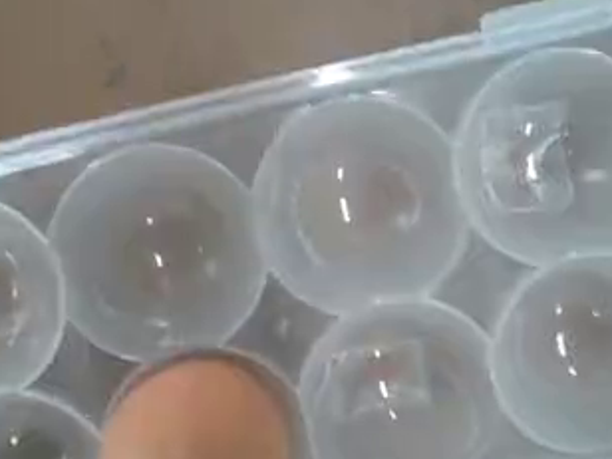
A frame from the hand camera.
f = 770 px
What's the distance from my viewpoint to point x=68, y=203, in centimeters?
About 17.3 centimeters from the camera.
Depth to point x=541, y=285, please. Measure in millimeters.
Estimated at 190 millimeters.
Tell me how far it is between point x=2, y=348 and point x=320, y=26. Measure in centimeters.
About 11.4 centimeters, straight-line.
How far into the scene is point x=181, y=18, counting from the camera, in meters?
Close to 0.197 meters.
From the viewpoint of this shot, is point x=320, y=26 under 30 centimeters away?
Yes
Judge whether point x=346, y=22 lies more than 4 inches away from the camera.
Yes
